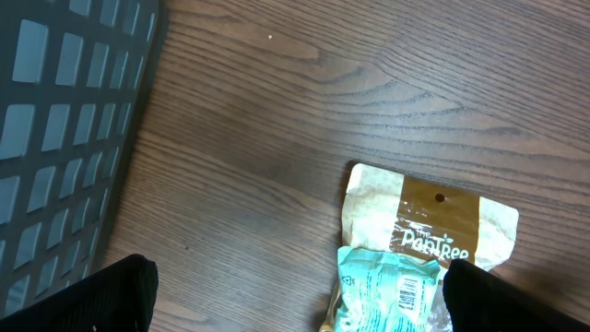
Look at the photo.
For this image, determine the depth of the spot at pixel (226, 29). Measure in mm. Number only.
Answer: 258
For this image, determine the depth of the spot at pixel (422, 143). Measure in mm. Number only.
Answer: 263
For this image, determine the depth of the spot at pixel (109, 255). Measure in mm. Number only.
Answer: 302
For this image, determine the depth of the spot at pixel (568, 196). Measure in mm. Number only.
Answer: 263
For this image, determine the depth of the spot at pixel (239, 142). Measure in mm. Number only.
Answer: 274
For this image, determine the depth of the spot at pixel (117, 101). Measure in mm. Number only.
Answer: 220
